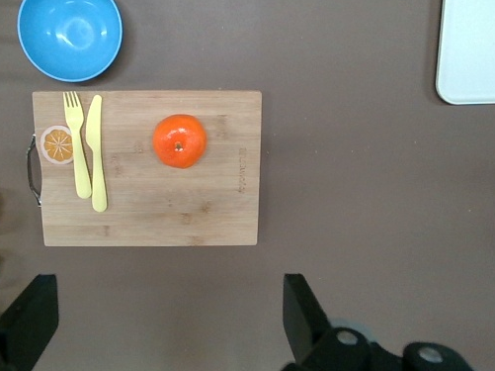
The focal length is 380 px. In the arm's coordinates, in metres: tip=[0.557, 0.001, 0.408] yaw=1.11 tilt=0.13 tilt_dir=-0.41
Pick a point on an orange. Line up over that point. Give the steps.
Orange: at (180, 134)
Spot straight below the gripper: (186, 129)
Gap right in the image ≈ -0.008 m
Gap up in the image ≈ -0.005 m
Image right, in the arm's axes = (cos(yaw), sin(yaw)) = (cos(1.11), sin(1.11)) = (0.445, 0.896)
Image up, in the arm's axes = (-sin(yaw), cos(yaw)) = (-0.896, 0.445)
Move = gap right × image right + gap up × image up = -0.008 × (0.445, 0.896) + (-0.005) × (-0.896, 0.445) = (0.001, -0.009) m
Target = tip + move = (0.557, 0.001) + (0.001, -0.009) = (0.558, -0.008) m
Distance to move = √(0.001² + (-0.009)²) = 0.009 m
Lined up before the move (within 0.02 m)? 0.009 < 0.02, so yes
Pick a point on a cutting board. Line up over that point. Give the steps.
Cutting board: at (200, 205)
Spot straight below the gripper: (186, 129)
Gap right in the image ≈ 0.017 m
Gap up in the image ≈ -0.126 m
Image right, in the arm's axes = (cos(yaw), sin(yaw)) = (cos(1.11), sin(1.11)) = (0.445, 0.896)
Image up, in the arm's axes = (-sin(yaw), cos(yaw)) = (-0.896, 0.445)
Move = gap right × image right + gap up × image up = 0.017 × (0.445, 0.896) + (-0.126) × (-0.896, 0.445) = (0.120, -0.041) m
Target = tip + move = (0.557, 0.001) + (0.120, -0.041) = (0.677, -0.040) m
Distance to move = √(0.120² + (-0.041)²) = 0.127 m
Lined up before the move (within 0.02 m)? 0.127 ≥ 0.02, so no
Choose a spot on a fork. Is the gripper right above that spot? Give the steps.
Fork: at (75, 118)
Spot straight below the gripper: (186, 129)
Gap right in the image ≈ -0.158 m
Gap up in the image ≈ 0.012 m
Image right, in the arm's axes = (cos(yaw), sin(yaw)) = (cos(1.11), sin(1.11)) = (0.445, 0.896)
Image up, in the arm's axes = (-sin(yaw), cos(yaw)) = (-0.896, 0.445)
Move = gap right × image right + gap up × image up = -0.158 × (0.445, 0.896) + 0.012 × (-0.896, 0.445) = (-0.081, -0.136) m
Target = tip + move = (0.557, 0.001) + (-0.081, -0.136) = (0.476, -0.135) m
Distance to move = √((-0.081)² + (-0.136)²) = 0.158 m
Lined up (within 0.02 m)? 0.158 ≥ 0.02, so no
